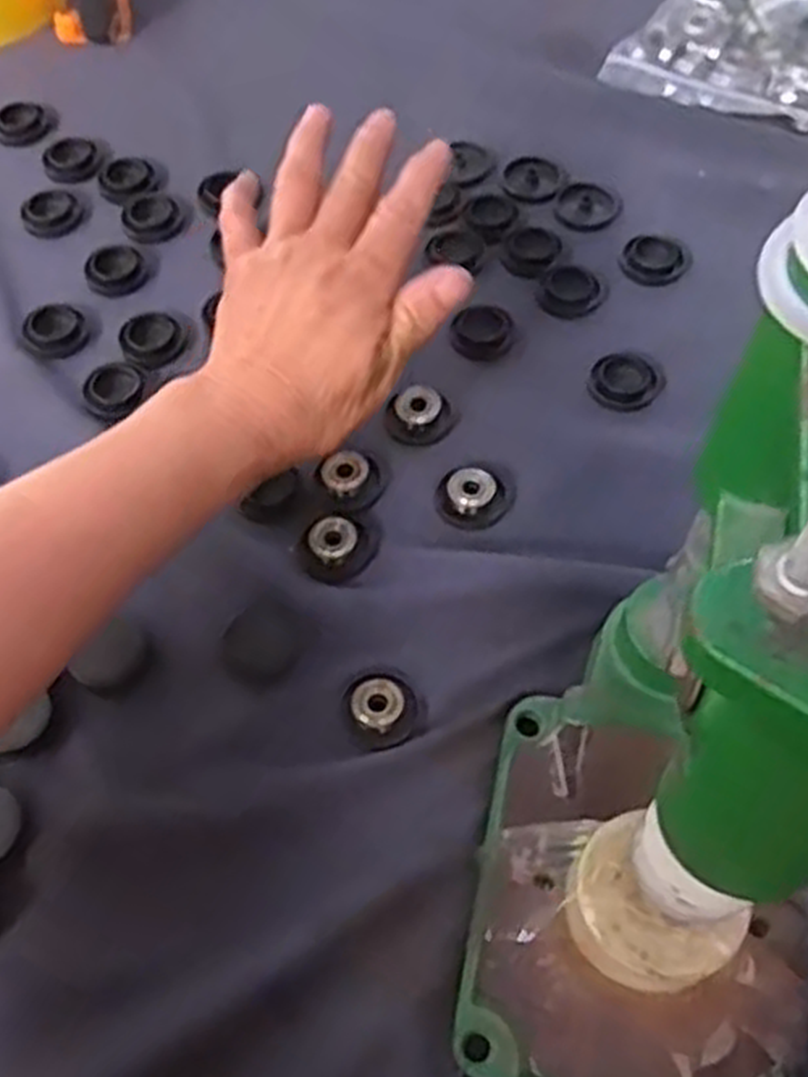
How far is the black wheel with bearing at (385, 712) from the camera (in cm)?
40.7
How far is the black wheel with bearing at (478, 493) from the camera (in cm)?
45.6
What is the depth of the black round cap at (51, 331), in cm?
51.0
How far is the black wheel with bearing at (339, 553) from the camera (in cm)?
44.5
